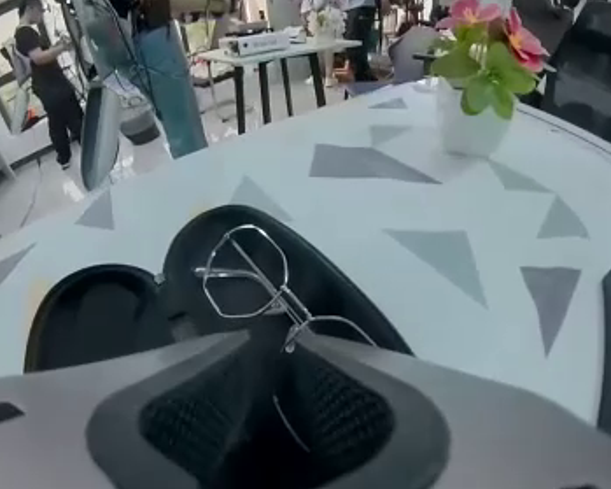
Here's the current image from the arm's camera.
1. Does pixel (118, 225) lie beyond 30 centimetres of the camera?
nope
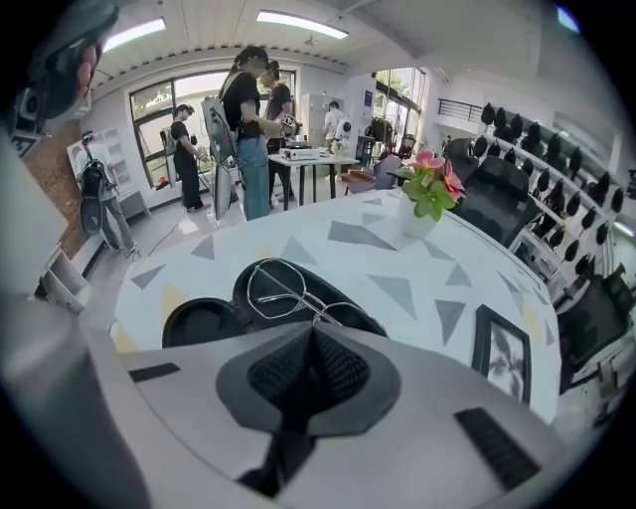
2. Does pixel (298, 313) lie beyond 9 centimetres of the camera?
yep
